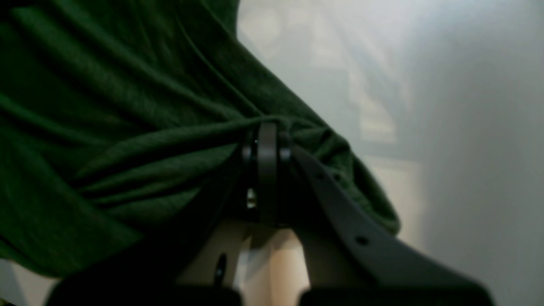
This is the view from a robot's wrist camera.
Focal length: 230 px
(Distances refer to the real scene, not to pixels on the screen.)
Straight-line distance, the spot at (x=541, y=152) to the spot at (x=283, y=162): 0.135 m.
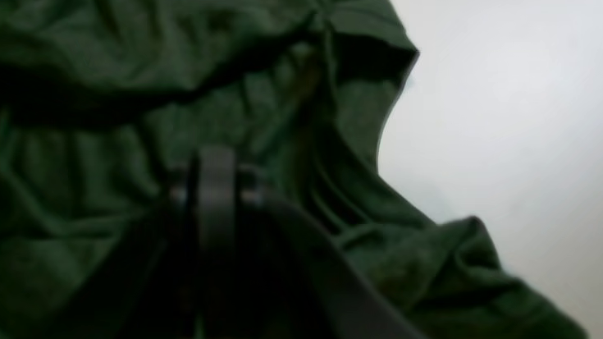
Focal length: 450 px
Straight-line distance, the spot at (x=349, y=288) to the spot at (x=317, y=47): 0.196 m.
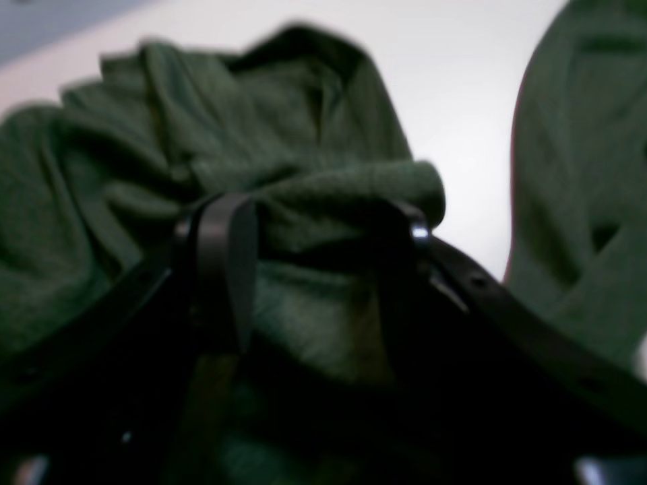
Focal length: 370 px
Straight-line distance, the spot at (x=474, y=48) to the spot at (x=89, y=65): 0.274 m.
